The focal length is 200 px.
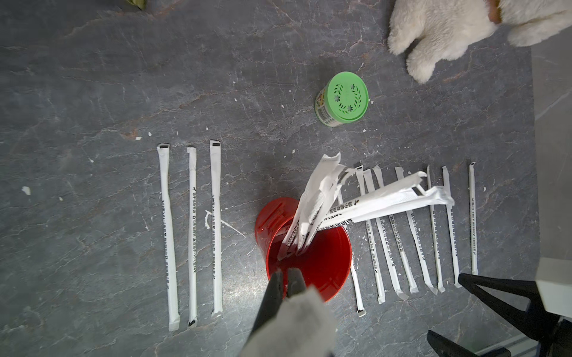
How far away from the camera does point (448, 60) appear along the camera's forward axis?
40.8cm

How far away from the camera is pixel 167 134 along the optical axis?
0.900 ft

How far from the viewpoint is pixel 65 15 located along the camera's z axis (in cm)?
24.6

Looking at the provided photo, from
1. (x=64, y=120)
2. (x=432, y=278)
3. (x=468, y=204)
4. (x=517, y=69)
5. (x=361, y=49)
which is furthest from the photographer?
(x=517, y=69)

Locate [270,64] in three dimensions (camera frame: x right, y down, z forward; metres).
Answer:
(-0.023, -0.156, 0.313)

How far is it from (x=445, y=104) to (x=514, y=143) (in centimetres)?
22.1

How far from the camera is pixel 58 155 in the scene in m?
0.243

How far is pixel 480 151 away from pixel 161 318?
651 millimetres

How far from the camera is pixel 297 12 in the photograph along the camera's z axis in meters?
0.325

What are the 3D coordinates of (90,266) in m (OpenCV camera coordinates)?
(-0.243, 0.112, 0.249)

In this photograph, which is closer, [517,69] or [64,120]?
[64,120]

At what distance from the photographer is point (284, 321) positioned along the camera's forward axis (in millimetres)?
66

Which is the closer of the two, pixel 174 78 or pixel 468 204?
pixel 174 78

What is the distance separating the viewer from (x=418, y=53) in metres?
0.349

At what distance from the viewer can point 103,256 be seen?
0.253 meters

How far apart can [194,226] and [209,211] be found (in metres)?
0.027

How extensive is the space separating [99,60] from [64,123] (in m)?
0.084

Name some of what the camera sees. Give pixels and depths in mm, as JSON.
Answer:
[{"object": "storage container", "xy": [324, 265], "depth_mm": 249}, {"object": "straws", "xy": [312, 200], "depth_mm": 150}]
